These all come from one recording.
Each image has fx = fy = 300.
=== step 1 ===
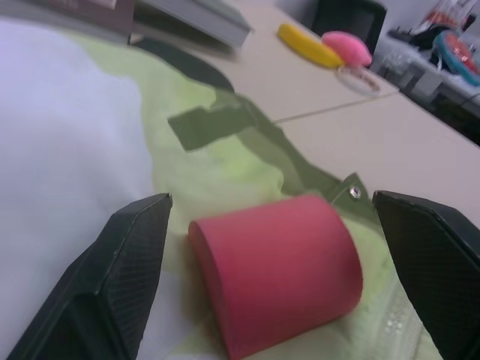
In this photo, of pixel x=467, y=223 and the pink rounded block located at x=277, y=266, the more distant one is the pink rounded block located at x=277, y=266.
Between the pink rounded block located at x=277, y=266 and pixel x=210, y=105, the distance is 12.0cm.
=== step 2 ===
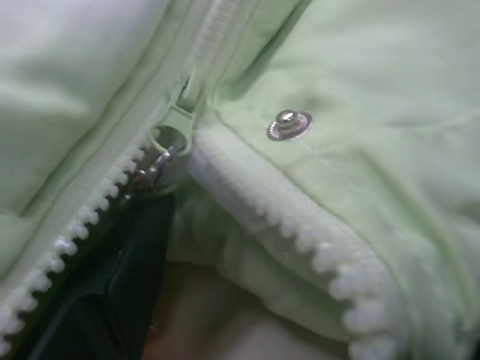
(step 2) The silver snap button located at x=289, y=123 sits 7.6cm from the camera.
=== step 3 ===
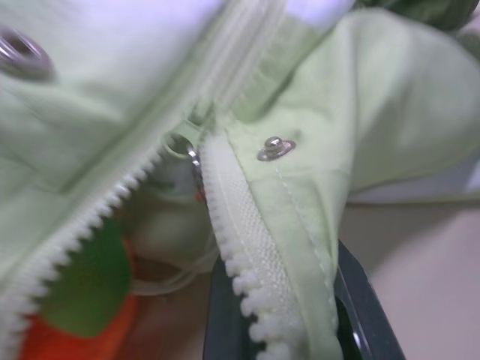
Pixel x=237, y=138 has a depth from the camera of 9.5cm.
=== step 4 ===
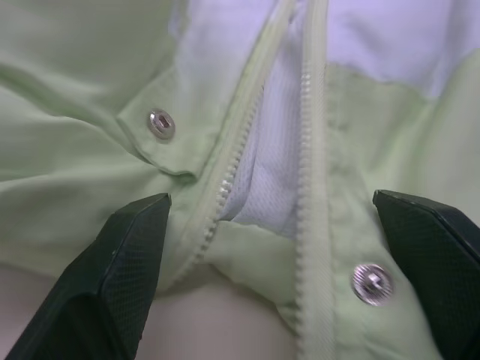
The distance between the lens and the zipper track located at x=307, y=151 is 9.4cm.
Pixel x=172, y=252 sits 9.4cm from the camera.
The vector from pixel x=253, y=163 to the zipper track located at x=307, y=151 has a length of 2.0cm.
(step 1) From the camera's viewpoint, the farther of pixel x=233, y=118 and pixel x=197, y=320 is pixel x=233, y=118.
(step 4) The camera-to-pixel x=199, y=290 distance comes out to 10.2cm.
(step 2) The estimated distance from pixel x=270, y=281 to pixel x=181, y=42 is 6.8cm.
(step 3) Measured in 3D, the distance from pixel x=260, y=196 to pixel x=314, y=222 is 1.5cm.
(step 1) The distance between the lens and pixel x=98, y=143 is 9.9cm.
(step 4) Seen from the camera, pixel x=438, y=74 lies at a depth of 12.3cm.
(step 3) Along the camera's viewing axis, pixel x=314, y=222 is 6.9cm out.
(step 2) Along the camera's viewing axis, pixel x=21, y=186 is 6.8cm out.
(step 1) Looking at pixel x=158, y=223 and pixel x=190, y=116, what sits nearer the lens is pixel x=158, y=223.
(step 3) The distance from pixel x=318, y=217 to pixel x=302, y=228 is 0.5cm.
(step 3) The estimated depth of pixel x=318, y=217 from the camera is 7.0cm.
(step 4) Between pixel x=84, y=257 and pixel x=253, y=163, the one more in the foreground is pixel x=84, y=257.
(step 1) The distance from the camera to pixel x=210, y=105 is 18.1cm.
